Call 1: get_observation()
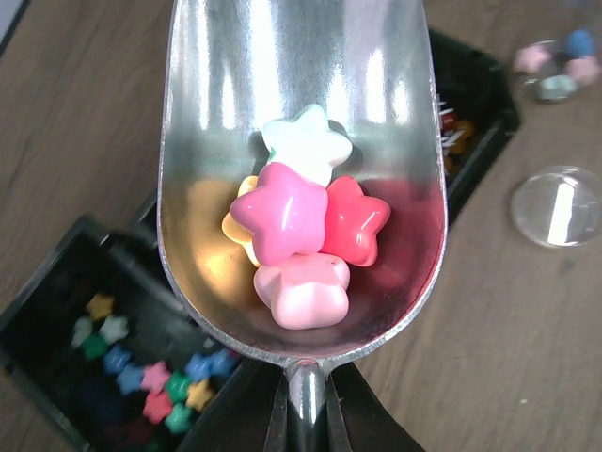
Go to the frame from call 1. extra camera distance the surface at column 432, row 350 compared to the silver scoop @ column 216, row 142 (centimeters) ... 19.4
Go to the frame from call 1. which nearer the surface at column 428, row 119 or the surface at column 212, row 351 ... surface at column 428, row 119
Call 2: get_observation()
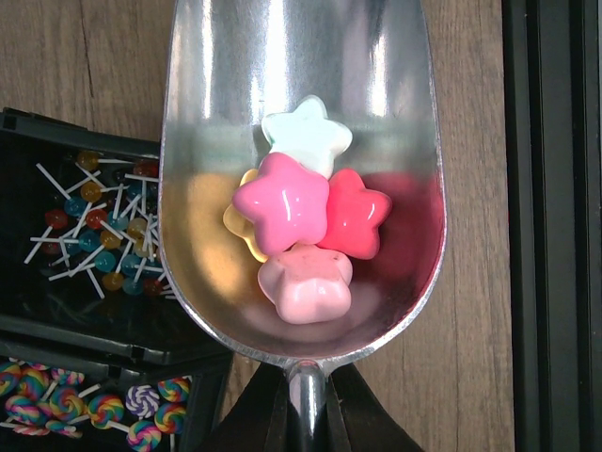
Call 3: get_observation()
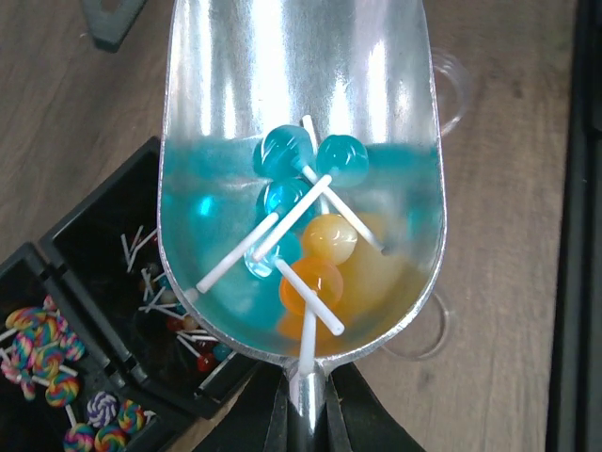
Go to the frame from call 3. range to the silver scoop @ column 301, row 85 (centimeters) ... 11.3
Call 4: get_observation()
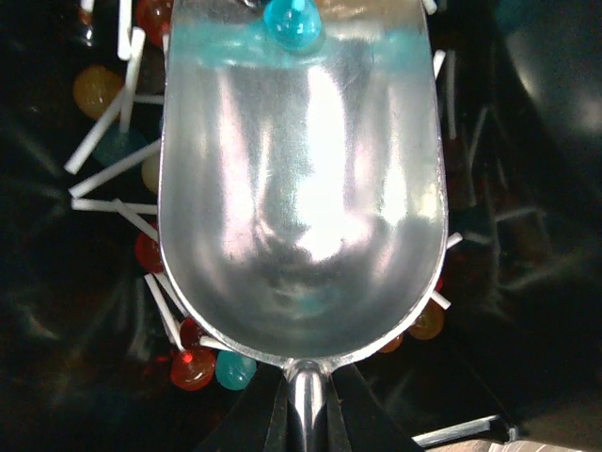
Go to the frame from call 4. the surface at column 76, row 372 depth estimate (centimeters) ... 9.2
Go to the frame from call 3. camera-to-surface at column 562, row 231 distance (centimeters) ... 30.3
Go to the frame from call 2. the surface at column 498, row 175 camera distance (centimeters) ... 26.5
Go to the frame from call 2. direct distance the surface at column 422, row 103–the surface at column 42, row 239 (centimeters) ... 27.5
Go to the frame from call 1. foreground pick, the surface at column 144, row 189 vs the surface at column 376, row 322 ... surface at column 376, row 322
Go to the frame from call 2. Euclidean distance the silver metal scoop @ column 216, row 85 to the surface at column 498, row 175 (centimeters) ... 23.5
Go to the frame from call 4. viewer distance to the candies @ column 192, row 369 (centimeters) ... 12.4
